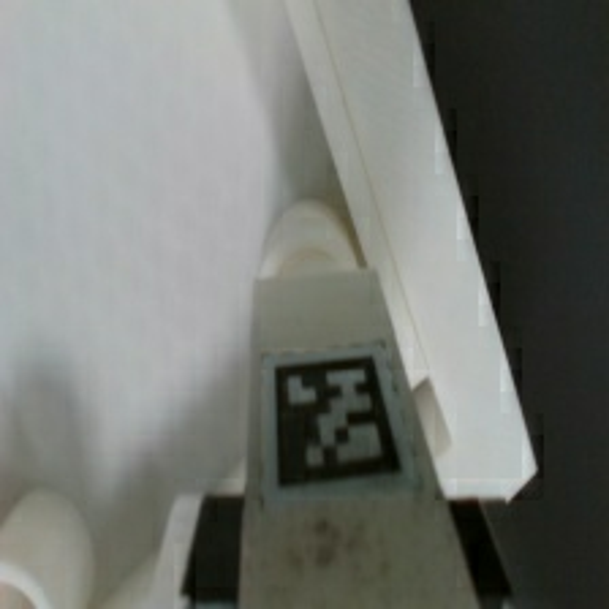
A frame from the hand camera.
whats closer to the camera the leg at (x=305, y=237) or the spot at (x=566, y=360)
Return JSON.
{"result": "leg at (x=305, y=237)"}

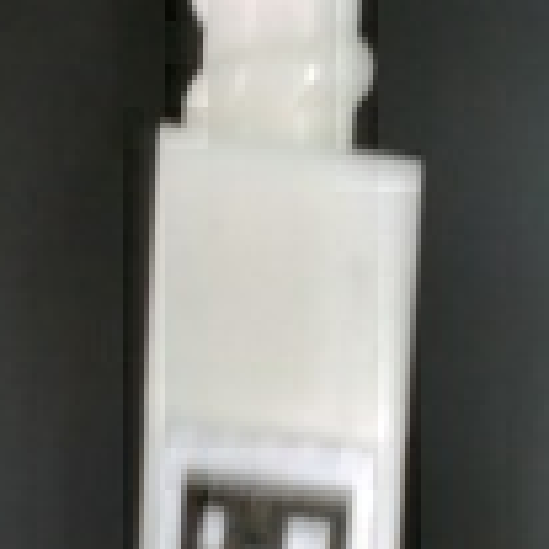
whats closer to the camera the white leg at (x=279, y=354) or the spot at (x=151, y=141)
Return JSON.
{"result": "white leg at (x=279, y=354)"}

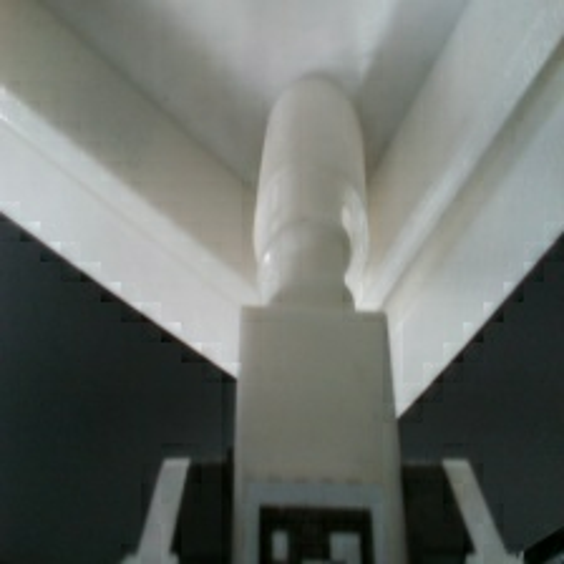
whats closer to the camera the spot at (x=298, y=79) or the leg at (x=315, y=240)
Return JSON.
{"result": "leg at (x=315, y=240)"}

